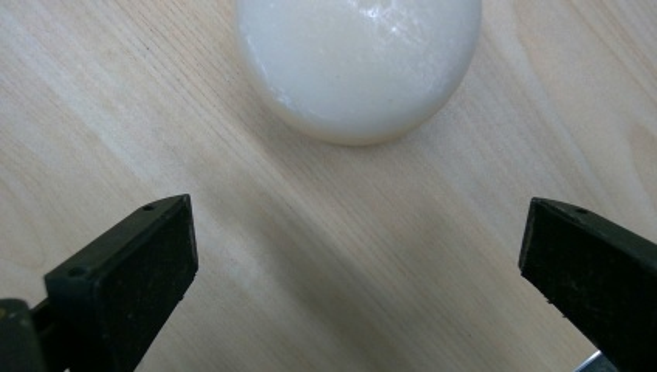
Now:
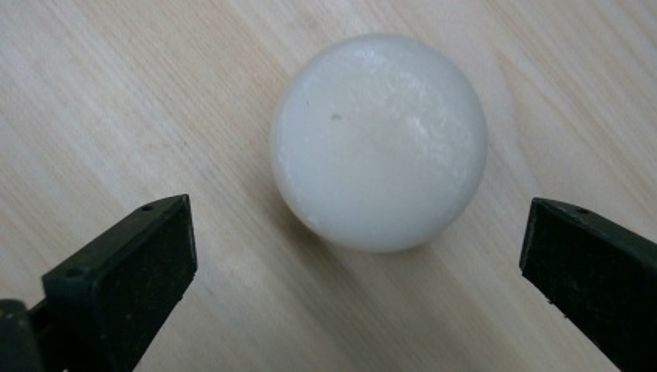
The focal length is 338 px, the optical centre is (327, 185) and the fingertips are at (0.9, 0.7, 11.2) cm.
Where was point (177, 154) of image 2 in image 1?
[140, 61]
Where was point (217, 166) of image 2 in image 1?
[185, 73]
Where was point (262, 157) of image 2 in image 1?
[234, 61]
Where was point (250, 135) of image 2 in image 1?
[219, 36]
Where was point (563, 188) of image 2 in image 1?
[567, 86]
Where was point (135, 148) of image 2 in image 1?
[92, 55]
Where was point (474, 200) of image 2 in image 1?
[463, 91]
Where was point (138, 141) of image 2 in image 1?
[95, 48]
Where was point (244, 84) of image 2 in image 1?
out of view
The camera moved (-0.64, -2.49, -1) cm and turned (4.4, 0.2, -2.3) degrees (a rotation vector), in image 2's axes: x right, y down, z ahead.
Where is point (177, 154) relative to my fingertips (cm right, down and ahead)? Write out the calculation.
Match in image 1: (140, 61)
Lens distortion: small
Corrected for the turn = (140, 61) rotated by (-4.4, -0.2, 2.3) degrees = (148, 82)
Parallax in y = 82 - 154 = -72 px
Pixels from centre = 82 - 185 = -103 px
Depth = (focal length × move down - pixels from centre × move ahead) / parallax = (338 × (-2.49) - (-103) × (-1)) / (-72) = (-841.62 - 103) / (-72) = -944.62 / (-72) = 13.1 cm
Right of the camera = (x - centre x) × depth / focal length = (177 - 327) × 13.1 / 338 = -5.8 cm
Down from the camera = (y - centre y) × depth / focal length = (154 - 185) × 13.1 / 338 = -1.2 cm
Offset = (right, down, depth) - fingertips = (-5.8, -1.2, 13.1) - (0.9, 0.7, 11.2) = (-6.7, -1.9, 1.9) cm
Would the fingertips close on that exact spot? no
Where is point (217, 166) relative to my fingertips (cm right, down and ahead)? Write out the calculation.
Match in image 1: (185, 73)
Lens distortion: small
Corrected for the turn = (185, 73) rotated by (-4.4, -0.2, 2.3) degrees = (191, 96)
Parallax in y = 96 - 166 = -70 px
Pixels from centre = 96 - 185 = -89 px
Depth = (focal length × move down - pixels from centre × move ahead) / parallax = (338 × (-2.49) - (-89) × (-1)) / (-70) = (-841.62 - 89) / (-70) = -930.62 / (-70) = 13.3 cm
Right of the camera = (x - centre x) × depth / focal length = (217 - 327) × 13.3 / 338 = -4.3 cm
Down from the camera = (y - centre y) × depth / focal length = (166 - 185) × 13.3 / 338 = -0.7 cm
Offset = (right, down, depth) - fingertips = (-4.3, -0.7, 13.3) - (0.9, 0.7, 11.2) = (-5.2, -1.4, 2.1) cm
Would the fingertips close on that exact spot? no
